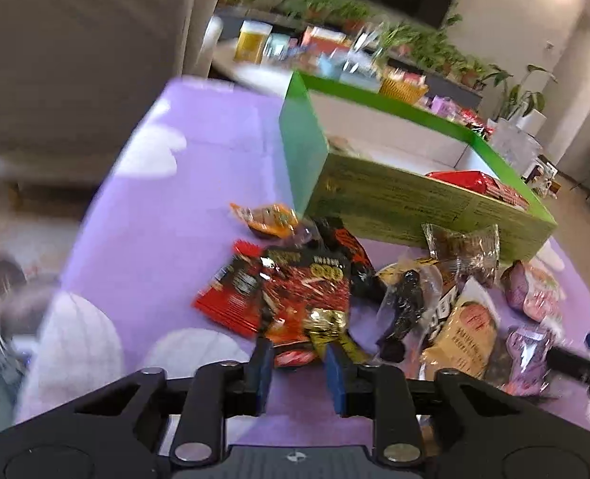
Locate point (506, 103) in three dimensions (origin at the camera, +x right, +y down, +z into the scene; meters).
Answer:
(1.898, -1.271, 2.643)

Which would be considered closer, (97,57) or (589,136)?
(97,57)

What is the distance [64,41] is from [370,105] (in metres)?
0.529

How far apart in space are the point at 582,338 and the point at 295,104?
396mm

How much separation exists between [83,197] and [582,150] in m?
4.763

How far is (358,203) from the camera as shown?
0.873ft

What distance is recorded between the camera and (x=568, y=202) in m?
2.791

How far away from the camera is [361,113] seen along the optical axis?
1.400 feet

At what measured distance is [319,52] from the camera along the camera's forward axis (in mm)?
1125

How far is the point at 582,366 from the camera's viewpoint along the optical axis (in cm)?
15.8

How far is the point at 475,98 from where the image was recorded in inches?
101.63

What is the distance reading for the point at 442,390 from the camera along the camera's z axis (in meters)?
0.081

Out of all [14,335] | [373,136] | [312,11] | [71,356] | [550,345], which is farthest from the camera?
[312,11]

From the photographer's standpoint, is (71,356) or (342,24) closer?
(71,356)

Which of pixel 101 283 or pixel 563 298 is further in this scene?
pixel 563 298

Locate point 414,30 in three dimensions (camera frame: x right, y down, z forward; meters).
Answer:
(0.905, -1.635, 2.295)

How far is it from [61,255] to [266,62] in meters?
0.787

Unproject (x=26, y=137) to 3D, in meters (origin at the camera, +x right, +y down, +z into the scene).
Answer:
(-0.665, -0.270, 0.675)

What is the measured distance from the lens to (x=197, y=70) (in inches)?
30.30

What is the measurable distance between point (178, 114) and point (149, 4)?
262 millimetres

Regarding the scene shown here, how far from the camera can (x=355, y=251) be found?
235mm

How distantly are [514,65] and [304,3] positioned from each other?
6.520 feet

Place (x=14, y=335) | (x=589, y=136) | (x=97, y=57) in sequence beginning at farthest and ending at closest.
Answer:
1. (x=589, y=136)
2. (x=14, y=335)
3. (x=97, y=57)
